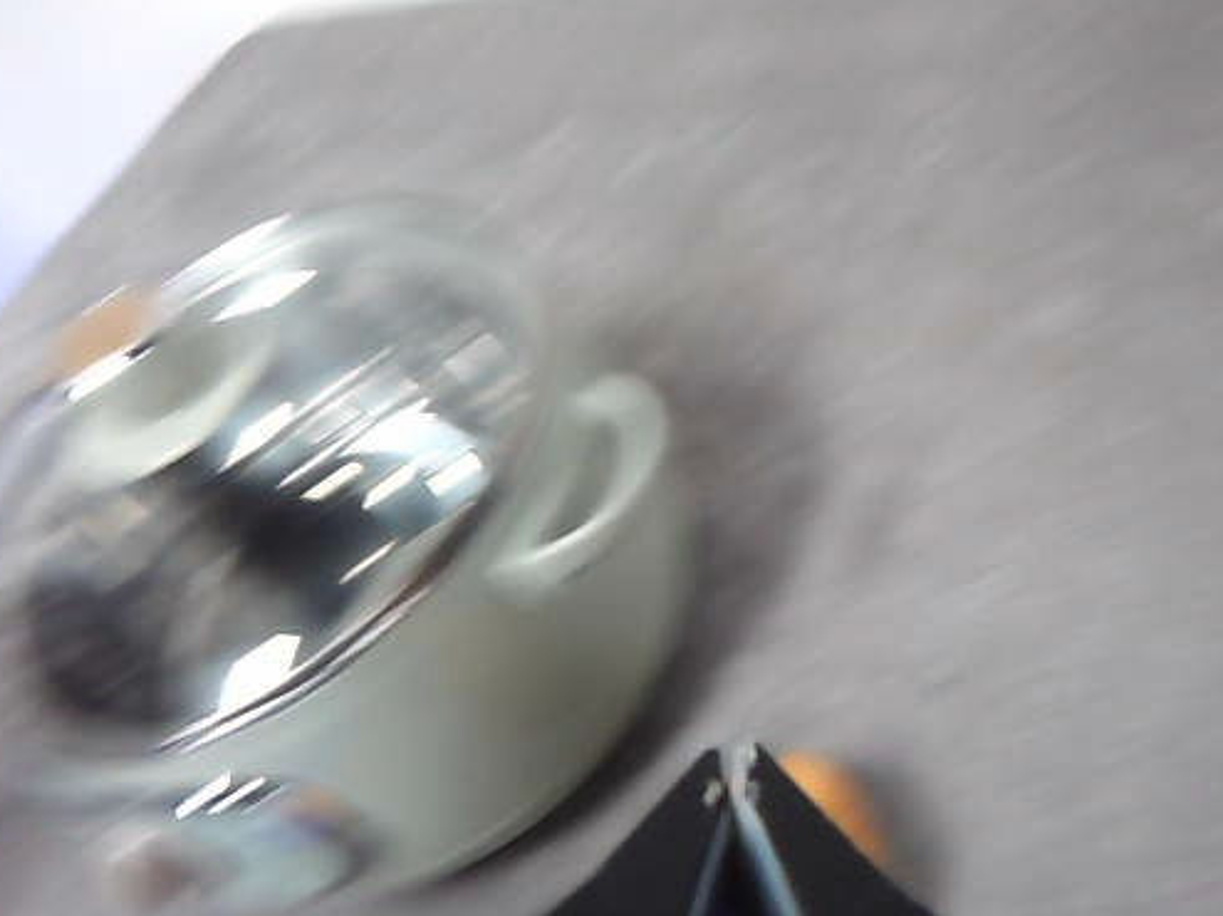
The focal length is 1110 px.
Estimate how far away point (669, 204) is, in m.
0.611
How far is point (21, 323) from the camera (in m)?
0.811
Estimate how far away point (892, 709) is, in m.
0.396
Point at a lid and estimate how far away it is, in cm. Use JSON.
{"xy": [266, 441], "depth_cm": 44.9}
